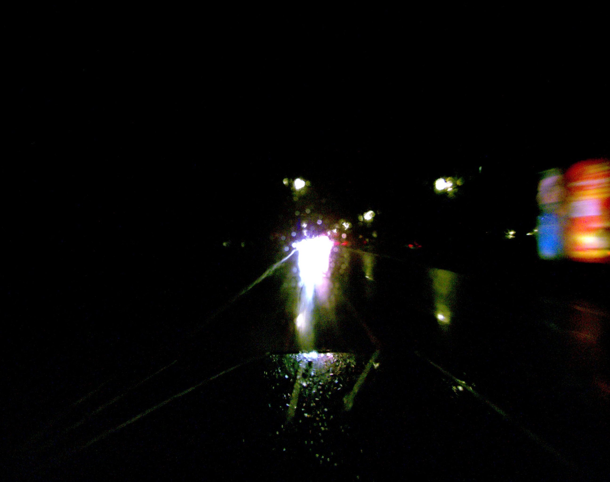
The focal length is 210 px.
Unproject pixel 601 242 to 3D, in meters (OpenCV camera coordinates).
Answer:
(9.45, -0.04, 6.85)

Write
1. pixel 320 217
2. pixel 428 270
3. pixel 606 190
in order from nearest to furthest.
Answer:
pixel 606 190 < pixel 428 270 < pixel 320 217

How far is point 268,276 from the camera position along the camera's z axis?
10.7m

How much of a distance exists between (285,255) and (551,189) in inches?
733

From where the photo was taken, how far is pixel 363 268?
12.8 m

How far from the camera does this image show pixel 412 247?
125ft

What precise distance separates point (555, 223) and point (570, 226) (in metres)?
0.42

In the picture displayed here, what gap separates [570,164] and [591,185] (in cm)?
89

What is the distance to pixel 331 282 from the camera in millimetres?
8739

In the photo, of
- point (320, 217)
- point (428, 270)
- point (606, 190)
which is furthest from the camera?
point (320, 217)

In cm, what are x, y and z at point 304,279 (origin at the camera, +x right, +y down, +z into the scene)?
(-6, 164, 979)

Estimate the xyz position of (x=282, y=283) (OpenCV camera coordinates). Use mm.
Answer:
(-948, 1641, 8786)

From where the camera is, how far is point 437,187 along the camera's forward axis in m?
55.9

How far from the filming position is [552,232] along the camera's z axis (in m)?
7.68

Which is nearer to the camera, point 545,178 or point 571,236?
point 571,236

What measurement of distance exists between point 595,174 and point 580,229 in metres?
1.78

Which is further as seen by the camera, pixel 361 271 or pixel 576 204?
pixel 361 271

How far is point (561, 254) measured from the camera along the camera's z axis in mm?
7413

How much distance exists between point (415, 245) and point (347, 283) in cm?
3336

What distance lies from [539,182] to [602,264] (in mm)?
3247

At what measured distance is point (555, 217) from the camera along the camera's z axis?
7.60m

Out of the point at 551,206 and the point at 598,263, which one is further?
the point at 551,206

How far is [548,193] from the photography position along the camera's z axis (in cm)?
781
